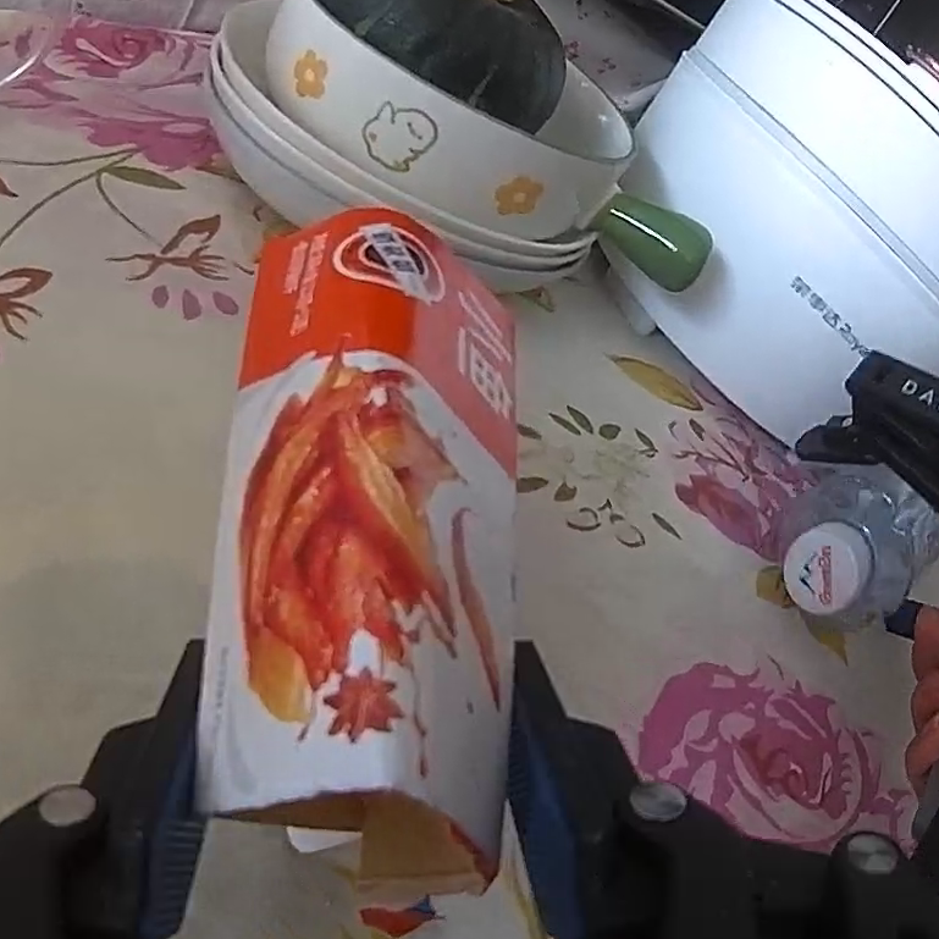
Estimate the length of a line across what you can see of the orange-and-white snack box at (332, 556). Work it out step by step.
True span ≈ 4.2 cm
Opposite edges: (215, 547), (515, 570)
Span in the image = √((515 − 215)² + (570 − 547)²) = 301 px
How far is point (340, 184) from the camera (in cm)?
22.2
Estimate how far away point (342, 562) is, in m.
0.091
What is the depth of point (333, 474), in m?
0.099
